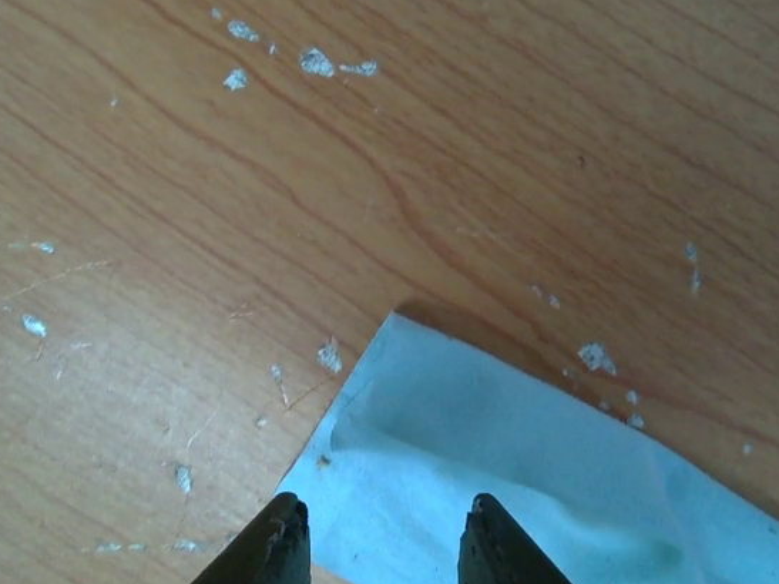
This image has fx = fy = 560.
My fingers vs the light-blue cloth at pixel (432, 423): how far apart, left to right?
Answer: right 9 mm
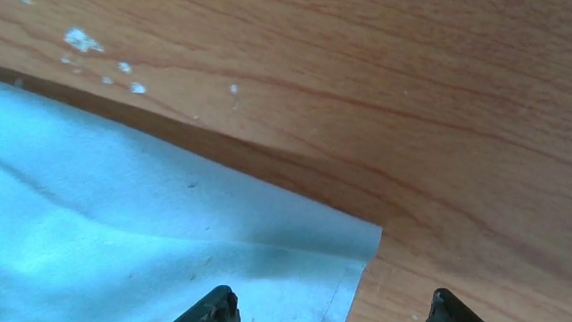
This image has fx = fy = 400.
My fingers vs the light-blue cloth at pixel (124, 225): how far apart, left to right?
(A) left 53 mm (B) right 53 mm
Answer: A
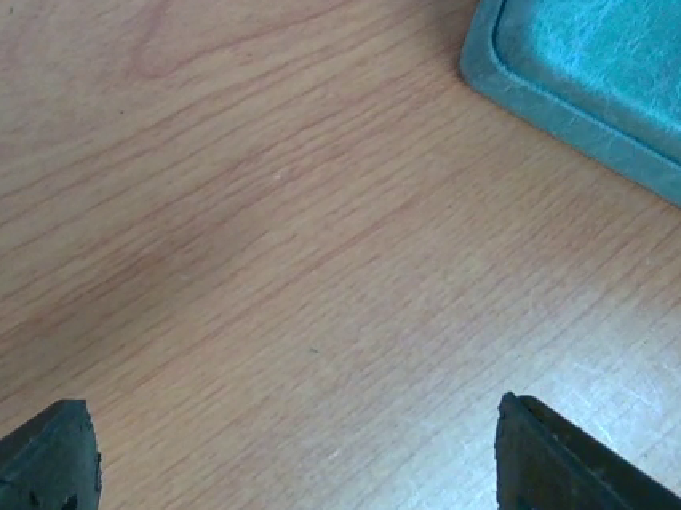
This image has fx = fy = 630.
My fingers vs the oblong grey-blue case at pixel (637, 24): how far apart, left to right?
(A) right 82 mm (B) left 82 mm
Answer: A
